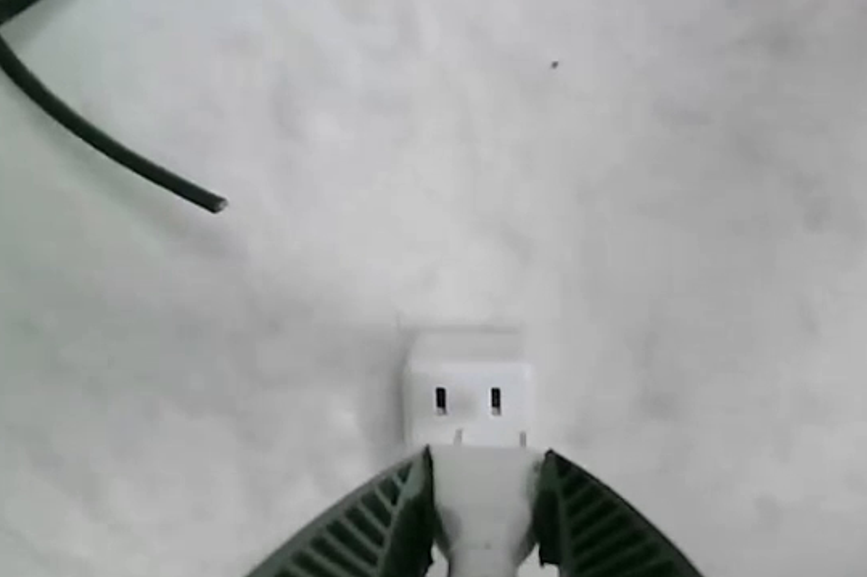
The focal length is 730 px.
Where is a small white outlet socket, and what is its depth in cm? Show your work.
Location: (465, 368)
Endpoints: (398, 387), (530, 387)
Apparent span = 530 - 398 = 132 px
Physical span ≈ 3.2 cm
Depth = focal length · physical span / apparent span = 730 · 3.2 / 132 = 17.7 cm
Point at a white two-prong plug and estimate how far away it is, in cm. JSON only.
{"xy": [481, 521], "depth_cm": 11.8}
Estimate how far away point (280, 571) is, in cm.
9.6
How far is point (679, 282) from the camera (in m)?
0.164
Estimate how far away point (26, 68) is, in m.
0.152
